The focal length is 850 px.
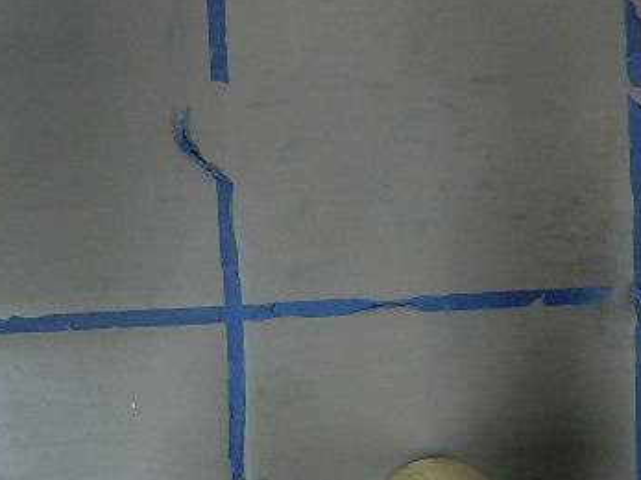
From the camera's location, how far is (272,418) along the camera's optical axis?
1.644 feet

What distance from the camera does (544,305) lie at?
1.674ft

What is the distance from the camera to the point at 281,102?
1.597 feet

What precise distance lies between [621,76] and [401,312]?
0.183 metres

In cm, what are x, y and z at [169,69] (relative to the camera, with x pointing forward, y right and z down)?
(47.9, -8.6, -9.8)

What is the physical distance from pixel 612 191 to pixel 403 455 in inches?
7.63

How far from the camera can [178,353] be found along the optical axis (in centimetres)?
49.3

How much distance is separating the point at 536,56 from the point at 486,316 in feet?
0.496

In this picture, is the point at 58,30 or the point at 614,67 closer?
the point at 58,30

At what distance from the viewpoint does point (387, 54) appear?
19.29 inches

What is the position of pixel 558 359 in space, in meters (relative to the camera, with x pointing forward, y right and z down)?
(0.514, 0.137, 0.069)

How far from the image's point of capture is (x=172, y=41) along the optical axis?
1.569 feet

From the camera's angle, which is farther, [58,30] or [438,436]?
[438,436]

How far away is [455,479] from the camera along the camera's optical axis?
1.581 feet

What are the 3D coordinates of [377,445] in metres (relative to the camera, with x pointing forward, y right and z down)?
(0.508, 0.033, 0.120)

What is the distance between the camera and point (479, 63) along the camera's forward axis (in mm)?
495

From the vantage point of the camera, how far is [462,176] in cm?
50.0

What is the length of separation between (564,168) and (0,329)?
33.8 centimetres

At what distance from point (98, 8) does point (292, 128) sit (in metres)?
0.130

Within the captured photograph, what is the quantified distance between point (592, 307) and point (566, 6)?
173 mm
